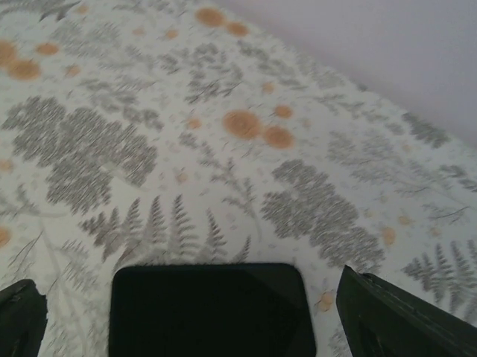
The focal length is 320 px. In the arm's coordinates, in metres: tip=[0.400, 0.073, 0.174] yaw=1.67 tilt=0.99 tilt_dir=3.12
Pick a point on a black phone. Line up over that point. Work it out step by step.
Black phone: at (193, 310)
Where the gripper would land: (162, 337)
Gap right in the image ≈ 0.022 m
Gap up in the image ≈ 0.018 m
Image right, in the arm's axes = (cos(yaw), sin(yaw)) = (cos(1.67), sin(1.67)) = (-0.099, 0.995)
Image up, in the arm's axes = (-sin(yaw), cos(yaw)) = (-0.995, -0.099)
Move = gap right × image right + gap up × image up = 0.022 × (-0.099, 0.995) + 0.018 × (-0.995, -0.099) = (-0.020, 0.020) m
Target = tip + move = (0.400, 0.073) + (-0.020, 0.020) = (0.380, 0.093) m
Distance to move = √((-0.020)² + 0.020²) = 0.028 m
Lined up before moving (within 0.02 m)? 0.028 ≥ 0.02, so no
